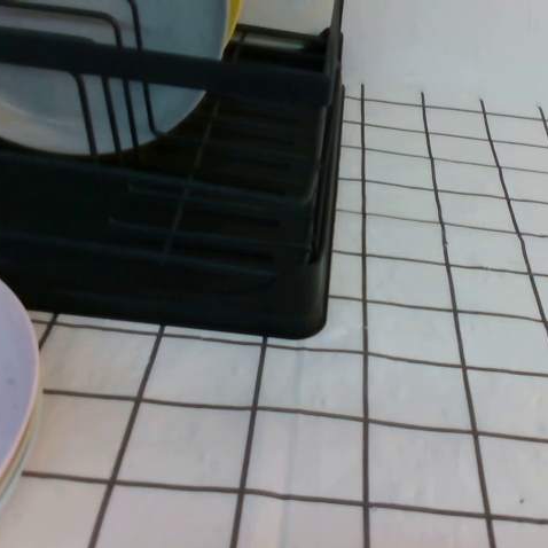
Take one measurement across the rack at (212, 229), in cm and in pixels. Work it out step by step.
Real size: about 13.7 cm
Edge pixels: (162, 53), (162, 323)
Size in pixels = 323 - 53 = 270 px
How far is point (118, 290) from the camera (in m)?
0.359
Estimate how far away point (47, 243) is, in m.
0.350
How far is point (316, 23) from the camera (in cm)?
58.6
